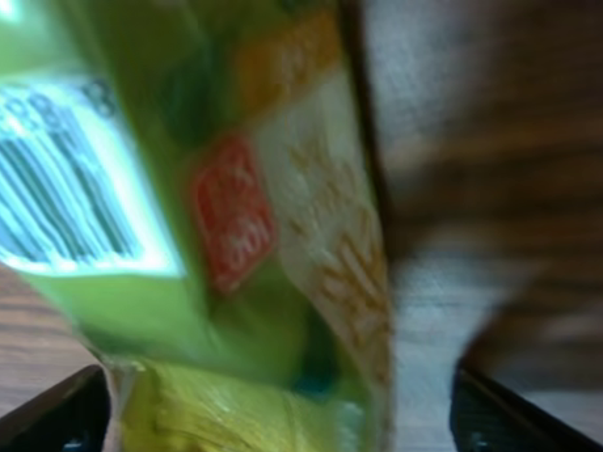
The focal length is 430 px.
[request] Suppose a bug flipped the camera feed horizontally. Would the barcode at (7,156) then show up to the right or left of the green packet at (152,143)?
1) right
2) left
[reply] 1
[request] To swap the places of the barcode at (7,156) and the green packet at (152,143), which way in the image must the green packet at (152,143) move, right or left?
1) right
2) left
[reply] 2
